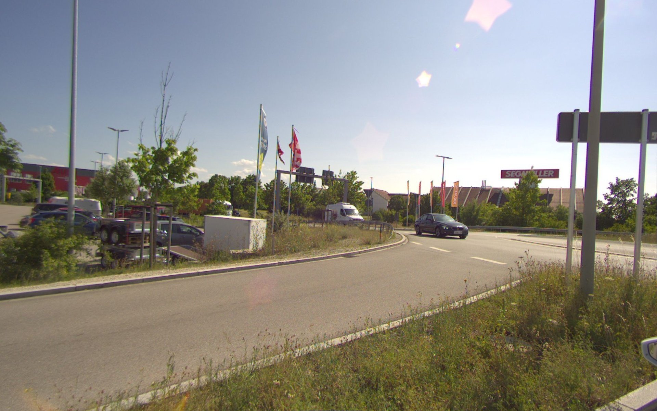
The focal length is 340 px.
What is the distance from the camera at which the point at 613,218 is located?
5186 cm

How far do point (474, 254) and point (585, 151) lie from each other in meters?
6.37

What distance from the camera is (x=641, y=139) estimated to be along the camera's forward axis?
552 cm

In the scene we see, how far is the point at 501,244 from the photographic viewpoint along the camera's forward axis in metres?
14.9

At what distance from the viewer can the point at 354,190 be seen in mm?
65783

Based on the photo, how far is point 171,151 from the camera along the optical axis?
9.52 m

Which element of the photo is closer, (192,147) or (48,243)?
(48,243)

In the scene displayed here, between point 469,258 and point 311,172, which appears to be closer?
point 469,258

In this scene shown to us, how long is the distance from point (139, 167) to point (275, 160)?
58.7ft

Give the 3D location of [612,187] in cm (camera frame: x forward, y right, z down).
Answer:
(5338, 4458, -308)

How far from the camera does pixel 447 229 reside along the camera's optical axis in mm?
20142

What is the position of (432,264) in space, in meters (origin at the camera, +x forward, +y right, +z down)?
(8.85, 2.67, 1.42)

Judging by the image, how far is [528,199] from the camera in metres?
49.4

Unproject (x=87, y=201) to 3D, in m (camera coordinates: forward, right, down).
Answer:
(35.58, -25.75, -0.67)

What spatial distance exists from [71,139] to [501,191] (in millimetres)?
54414

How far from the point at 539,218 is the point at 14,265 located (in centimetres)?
5864

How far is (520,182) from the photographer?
5029 cm

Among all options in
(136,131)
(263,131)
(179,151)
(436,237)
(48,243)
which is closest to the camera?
(48,243)

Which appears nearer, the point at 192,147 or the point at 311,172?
the point at 192,147

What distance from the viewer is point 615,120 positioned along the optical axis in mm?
5690

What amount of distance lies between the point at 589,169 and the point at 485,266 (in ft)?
14.4

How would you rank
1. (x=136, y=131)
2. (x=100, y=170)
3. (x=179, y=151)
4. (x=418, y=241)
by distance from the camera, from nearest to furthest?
(x=136, y=131)
(x=179, y=151)
(x=418, y=241)
(x=100, y=170)

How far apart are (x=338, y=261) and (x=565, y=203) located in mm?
5211
